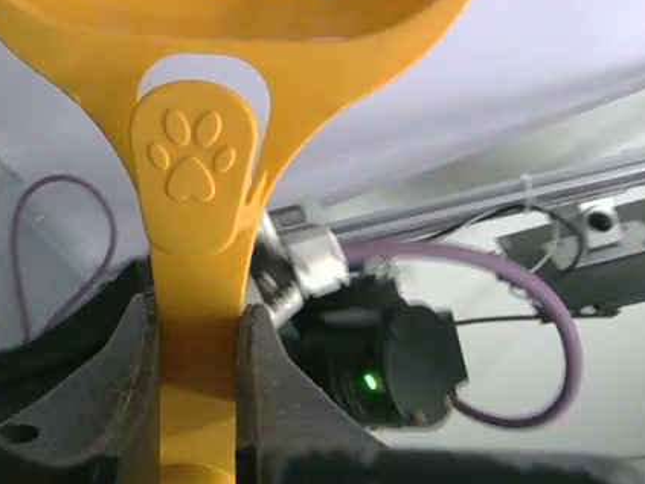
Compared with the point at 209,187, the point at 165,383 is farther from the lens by 3 cm.
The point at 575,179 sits 78 cm from the camera.
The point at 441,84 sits 73 cm from the camera.
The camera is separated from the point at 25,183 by 72 cm.
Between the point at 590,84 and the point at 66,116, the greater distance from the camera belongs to the point at 590,84.
